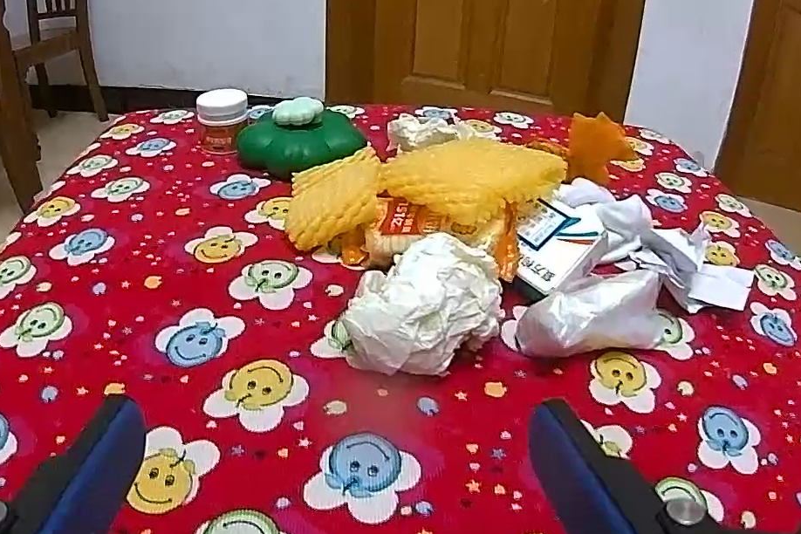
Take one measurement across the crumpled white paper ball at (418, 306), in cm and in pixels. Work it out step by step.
Actual size ≈ 4.4 cm
Edge pixels: (391, 267), (453, 358)
Size in the image = √((453 − 391)² + (358 − 267)²) = 110 px
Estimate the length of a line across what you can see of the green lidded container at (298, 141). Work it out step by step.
Actual size ≈ 8.9 cm
Edge pixels: (238, 156), (347, 117)
Size in the image = √((347 − 238)² + (156 − 117)²) = 116 px
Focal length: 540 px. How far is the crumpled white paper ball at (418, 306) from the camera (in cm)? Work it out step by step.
Distance from the camera = focal length × actual size ÷ size in the image = 540 × 4.4 ÷ 110 = 21.6 cm
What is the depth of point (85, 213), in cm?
33.0
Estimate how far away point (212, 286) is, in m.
0.27
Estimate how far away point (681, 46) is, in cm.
127.3
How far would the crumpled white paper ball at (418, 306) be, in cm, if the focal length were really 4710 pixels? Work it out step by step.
Distance from the camera = focal length × actual size ÷ size in the image = 4710 × 4.4 ÷ 110 = 188.4 cm
